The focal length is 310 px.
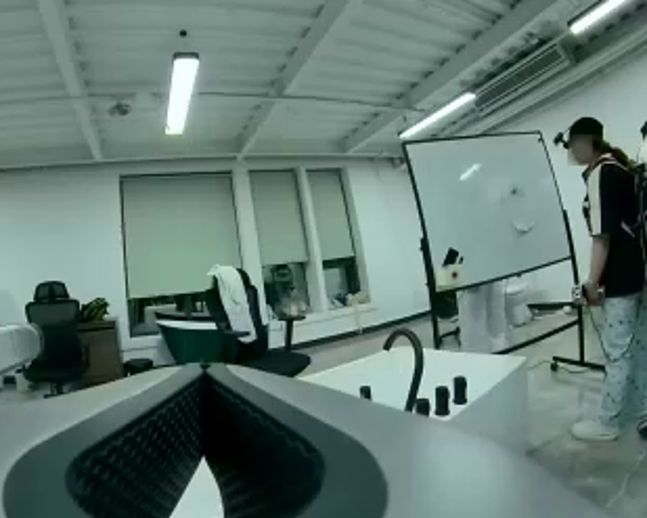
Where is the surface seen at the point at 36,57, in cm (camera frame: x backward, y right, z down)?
(-134.5, -197.8, -145.2)

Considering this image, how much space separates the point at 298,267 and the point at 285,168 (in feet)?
4.712

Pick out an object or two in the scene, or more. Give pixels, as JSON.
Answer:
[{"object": "tub", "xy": [493, 389]}]

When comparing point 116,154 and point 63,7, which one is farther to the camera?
point 116,154

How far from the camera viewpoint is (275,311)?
166.64 inches

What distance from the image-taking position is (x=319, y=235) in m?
4.674

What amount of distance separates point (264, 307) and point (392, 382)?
9.064 feet

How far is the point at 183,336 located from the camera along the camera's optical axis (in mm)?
2847

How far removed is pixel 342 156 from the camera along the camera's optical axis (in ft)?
15.943

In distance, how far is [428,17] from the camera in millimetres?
2284

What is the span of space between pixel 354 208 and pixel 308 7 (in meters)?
3.183

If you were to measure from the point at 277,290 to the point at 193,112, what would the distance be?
100.09 inches

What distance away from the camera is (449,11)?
7.320ft

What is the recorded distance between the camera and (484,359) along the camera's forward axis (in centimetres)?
147.2

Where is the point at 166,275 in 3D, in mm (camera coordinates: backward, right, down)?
(-3530, -1877, 248)

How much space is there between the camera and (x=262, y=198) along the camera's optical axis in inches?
168.70

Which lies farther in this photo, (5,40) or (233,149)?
(233,149)
